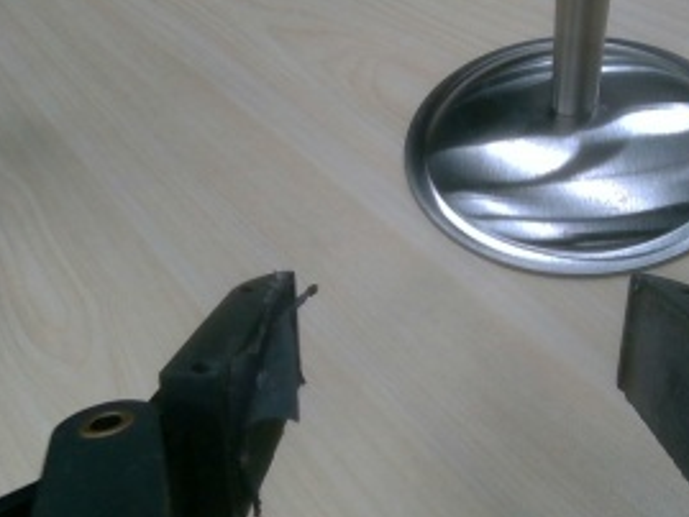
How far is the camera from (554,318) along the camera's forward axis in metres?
0.195

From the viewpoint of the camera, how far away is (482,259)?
21.7 cm

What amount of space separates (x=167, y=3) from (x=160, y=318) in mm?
252

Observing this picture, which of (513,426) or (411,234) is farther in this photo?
(411,234)

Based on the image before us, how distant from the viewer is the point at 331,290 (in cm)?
22.6

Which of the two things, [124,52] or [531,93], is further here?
[124,52]

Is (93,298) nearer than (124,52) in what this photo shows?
Yes

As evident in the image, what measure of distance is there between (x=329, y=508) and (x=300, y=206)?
0.131 metres

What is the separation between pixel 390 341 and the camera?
206mm

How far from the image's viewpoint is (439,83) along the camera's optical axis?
0.284m

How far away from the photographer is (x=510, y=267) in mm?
211

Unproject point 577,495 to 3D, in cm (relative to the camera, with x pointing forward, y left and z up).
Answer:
(16.1, -7.1, -7.2)

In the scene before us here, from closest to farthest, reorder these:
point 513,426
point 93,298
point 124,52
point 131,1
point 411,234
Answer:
point 513,426 → point 411,234 → point 93,298 → point 124,52 → point 131,1

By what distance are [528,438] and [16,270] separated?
24.0 cm

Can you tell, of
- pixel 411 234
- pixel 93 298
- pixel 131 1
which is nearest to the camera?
pixel 411 234

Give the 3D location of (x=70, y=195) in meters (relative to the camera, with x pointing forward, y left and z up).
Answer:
(0.298, 0.137, 0.031)

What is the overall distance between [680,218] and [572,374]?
77 millimetres

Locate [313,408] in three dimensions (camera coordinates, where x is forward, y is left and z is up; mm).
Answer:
(199, 10, -53)

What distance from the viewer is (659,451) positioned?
6.32 inches

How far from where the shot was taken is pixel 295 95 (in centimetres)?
30.4

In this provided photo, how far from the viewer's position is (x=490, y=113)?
0.255 metres

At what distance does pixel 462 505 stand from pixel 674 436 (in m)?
0.101

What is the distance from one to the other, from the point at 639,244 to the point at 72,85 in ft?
1.088
